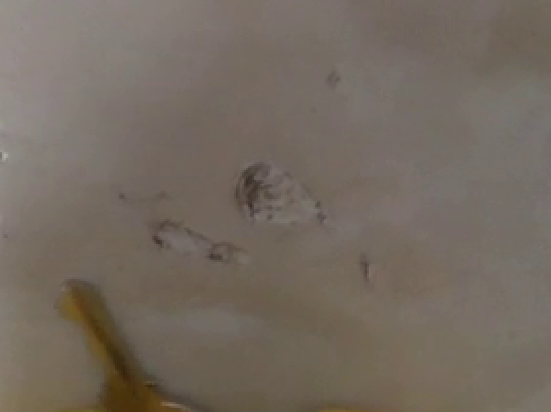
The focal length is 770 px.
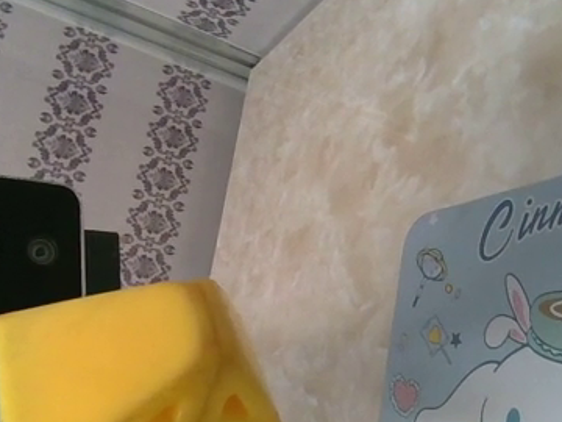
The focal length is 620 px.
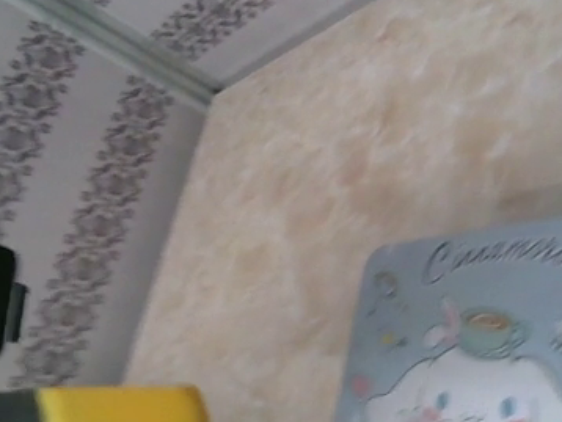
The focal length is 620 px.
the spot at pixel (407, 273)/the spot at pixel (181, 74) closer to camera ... The spot at pixel (407, 273).
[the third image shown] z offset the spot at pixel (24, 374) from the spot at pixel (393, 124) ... 9.1 inches.
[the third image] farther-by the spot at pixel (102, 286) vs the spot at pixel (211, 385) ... 9.2 inches.
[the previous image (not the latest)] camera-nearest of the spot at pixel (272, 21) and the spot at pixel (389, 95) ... The spot at pixel (389, 95).
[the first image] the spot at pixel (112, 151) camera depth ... 3.1 inches.
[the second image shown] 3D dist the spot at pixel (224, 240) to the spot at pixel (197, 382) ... 25.8 inches.
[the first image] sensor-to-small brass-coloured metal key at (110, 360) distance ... 3.4 inches.
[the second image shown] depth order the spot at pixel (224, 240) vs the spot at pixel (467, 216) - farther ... The spot at pixel (224, 240).
